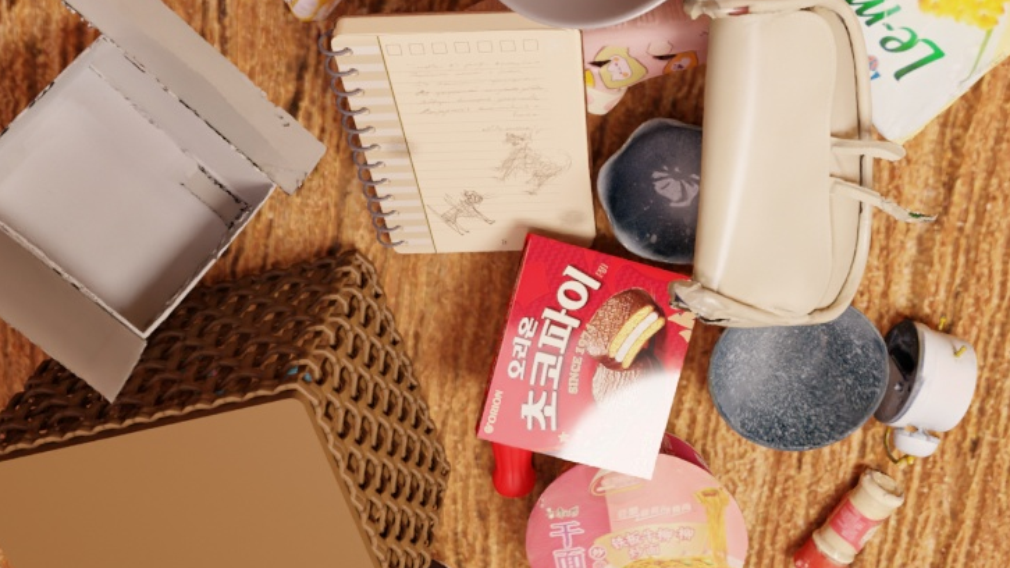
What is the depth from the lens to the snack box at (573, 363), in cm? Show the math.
Edge pixels: (585, 247), (520, 495)
Physical size parallel to the image plane ≈ 19.0 cm
Size in the image = √((585 - 520)² + (495 - 247)²) = 256 px
Focal length ≈ 1280 px
Distance from the camera = focal length × physical size / size in the image = 1280 × 19.0 / 256 = 95.0 cm
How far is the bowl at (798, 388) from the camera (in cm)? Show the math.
Edge pixels: (708, 377), (888, 377)
Physical size parallel to the image plane ≈ 14.0 cm
Size in the image = 888 - 708 = 180 px
Distance from the camera = focal length × physical size / size in the image = 1280 × 14.0 / 180 = 99.6 cm
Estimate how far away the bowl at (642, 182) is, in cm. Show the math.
Edge pixels: (656, 118), (656, 262)
Physical size parallel to the image plane ≈ 10.5 cm
Size in the image = 262 - 118 = 144 px
Distance from the camera = focal length × physical size / size in the image = 1280 × 10.5 / 144 = 93.3 cm
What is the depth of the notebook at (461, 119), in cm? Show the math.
Edge pixels: (346, 133), (587, 133)
Physical size parallel to the image plane ≈ 16.8 cm
Size in the image = 587 - 346 = 241 px
Distance from the camera = focal length × physical size / size in the image = 1280 × 16.8 / 241 = 89.2 cm
